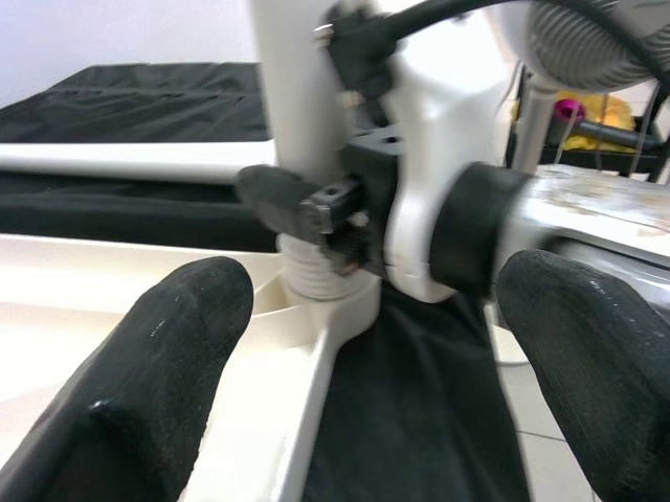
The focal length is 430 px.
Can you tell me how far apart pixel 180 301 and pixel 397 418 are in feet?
0.609

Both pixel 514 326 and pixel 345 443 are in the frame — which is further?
pixel 345 443

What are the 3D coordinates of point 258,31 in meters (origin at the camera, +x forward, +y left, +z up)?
(0.140, 0.027, 0.073)

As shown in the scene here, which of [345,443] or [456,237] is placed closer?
[456,237]

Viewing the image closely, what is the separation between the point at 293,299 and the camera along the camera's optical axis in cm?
25.1

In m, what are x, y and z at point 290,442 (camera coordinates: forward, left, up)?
(0.192, 0.022, -0.088)

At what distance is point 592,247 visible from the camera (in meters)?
0.113

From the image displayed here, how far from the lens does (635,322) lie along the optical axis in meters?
0.064

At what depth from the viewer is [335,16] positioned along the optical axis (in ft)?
0.384

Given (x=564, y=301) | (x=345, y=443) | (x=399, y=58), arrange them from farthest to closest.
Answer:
(x=345, y=443) > (x=399, y=58) > (x=564, y=301)

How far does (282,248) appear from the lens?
0.748ft

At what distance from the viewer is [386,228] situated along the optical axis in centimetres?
14.7

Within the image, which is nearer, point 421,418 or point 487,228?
point 487,228

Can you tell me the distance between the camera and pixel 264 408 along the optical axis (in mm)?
226

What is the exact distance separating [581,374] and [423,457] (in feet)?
0.539

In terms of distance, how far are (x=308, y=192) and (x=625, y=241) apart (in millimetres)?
101

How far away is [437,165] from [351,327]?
0.152 meters

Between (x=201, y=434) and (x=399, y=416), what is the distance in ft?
0.574

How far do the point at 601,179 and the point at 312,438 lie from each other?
0.566ft

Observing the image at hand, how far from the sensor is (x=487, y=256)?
13.0 cm

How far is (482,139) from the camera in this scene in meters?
0.137

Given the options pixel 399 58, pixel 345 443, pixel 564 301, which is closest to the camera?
pixel 564 301

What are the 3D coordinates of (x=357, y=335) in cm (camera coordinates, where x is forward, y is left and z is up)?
(27.1, -1.1, -5.4)
